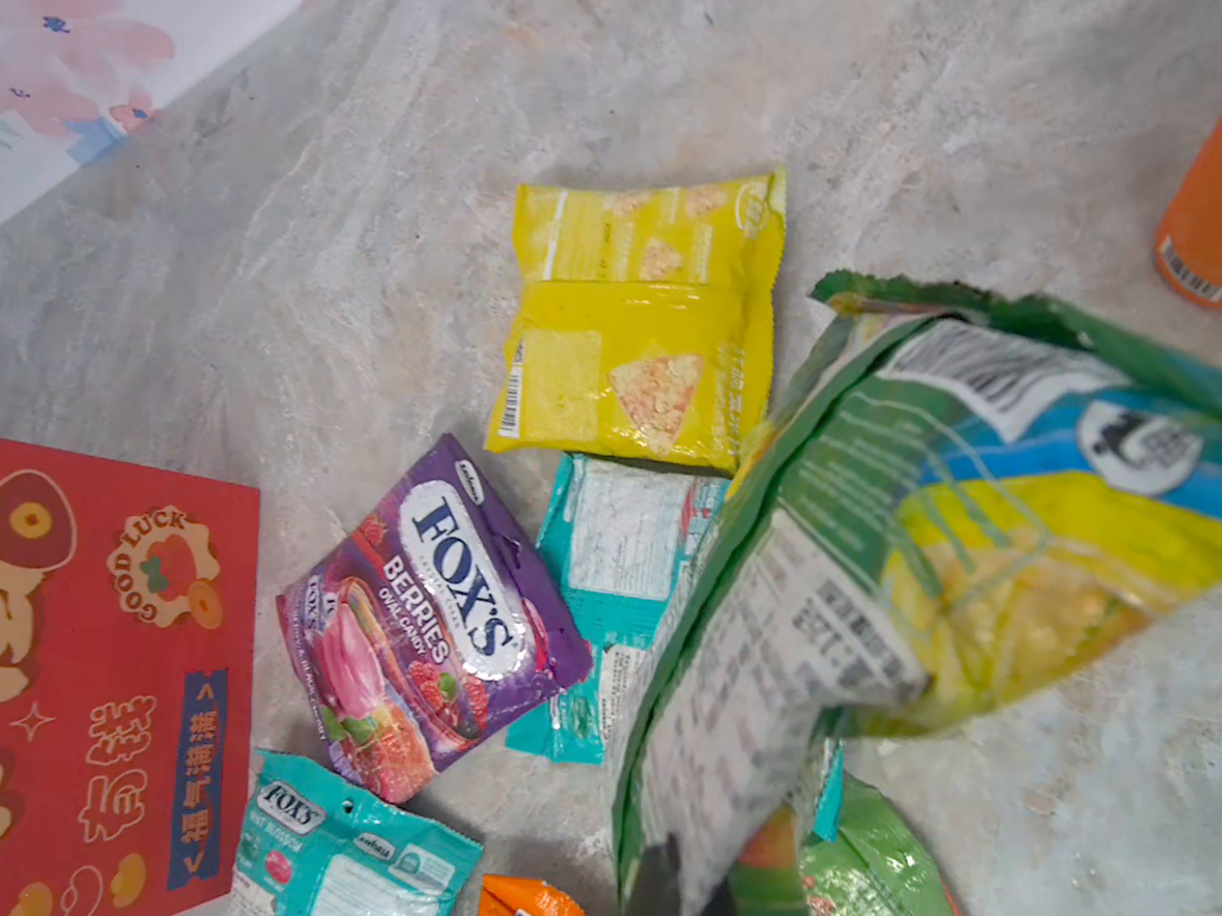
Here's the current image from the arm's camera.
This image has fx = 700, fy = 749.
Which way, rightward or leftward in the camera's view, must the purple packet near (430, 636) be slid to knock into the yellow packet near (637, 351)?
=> rightward
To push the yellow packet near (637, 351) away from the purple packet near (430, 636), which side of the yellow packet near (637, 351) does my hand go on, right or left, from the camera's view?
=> left
